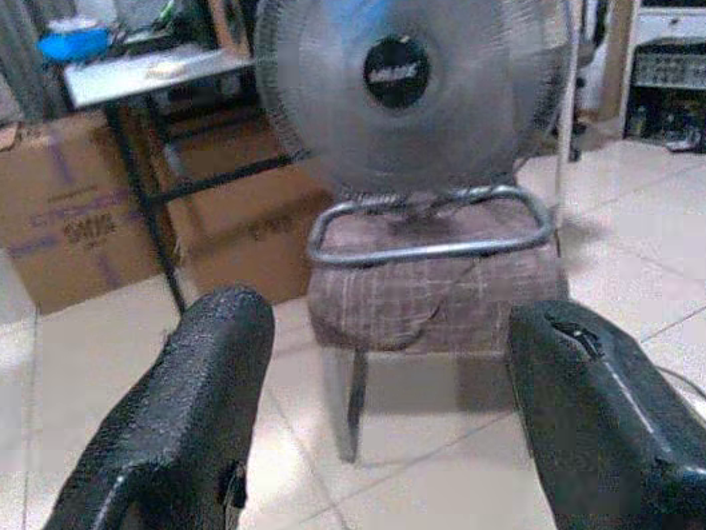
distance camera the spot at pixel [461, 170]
It's roughly 91.0 cm from the lens.
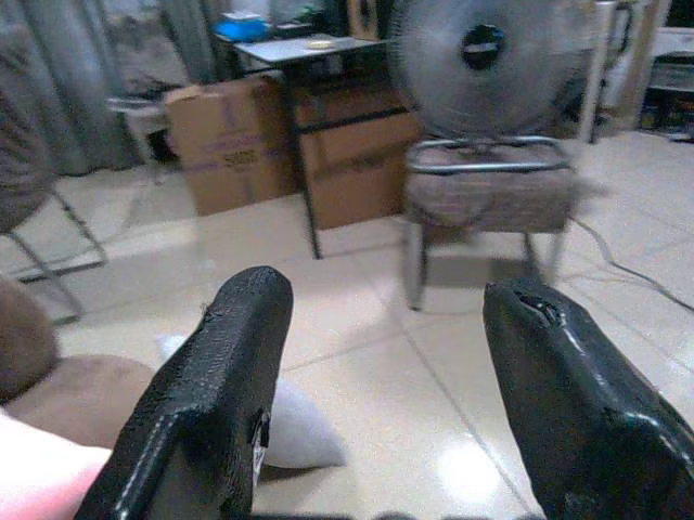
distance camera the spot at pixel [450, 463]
It's roughly 92.8 cm from the lens.
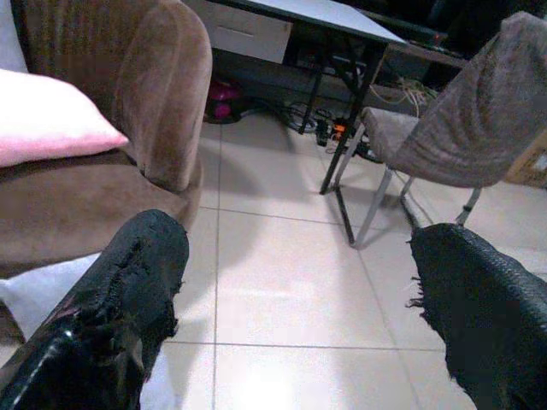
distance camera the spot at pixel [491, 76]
It's roughly 89.4 cm from the lens.
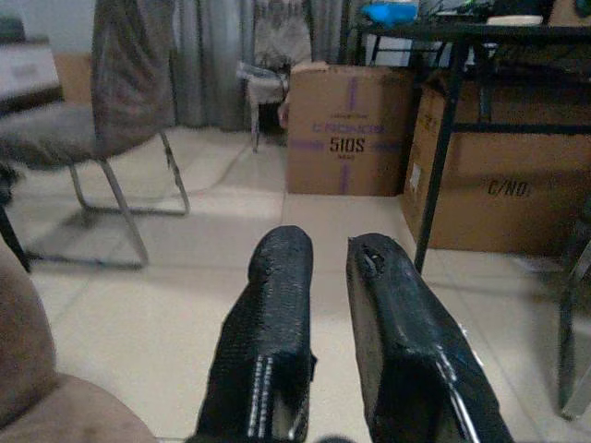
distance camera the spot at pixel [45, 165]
It's roughly 101.7 cm from the lens.
